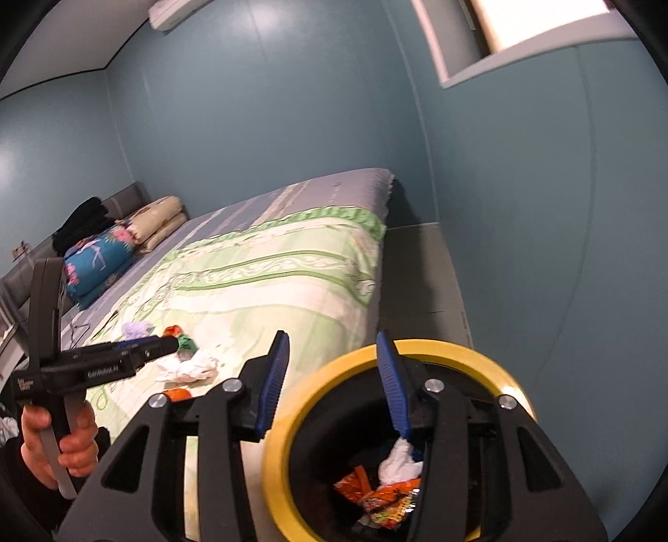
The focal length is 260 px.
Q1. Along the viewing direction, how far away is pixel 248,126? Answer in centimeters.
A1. 155.7

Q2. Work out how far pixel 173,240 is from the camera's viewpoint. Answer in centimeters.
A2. 158.7

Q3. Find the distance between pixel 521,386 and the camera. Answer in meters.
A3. 0.344

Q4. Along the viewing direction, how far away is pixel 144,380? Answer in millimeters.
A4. 388

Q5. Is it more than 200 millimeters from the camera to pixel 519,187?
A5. yes

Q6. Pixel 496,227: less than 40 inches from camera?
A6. yes

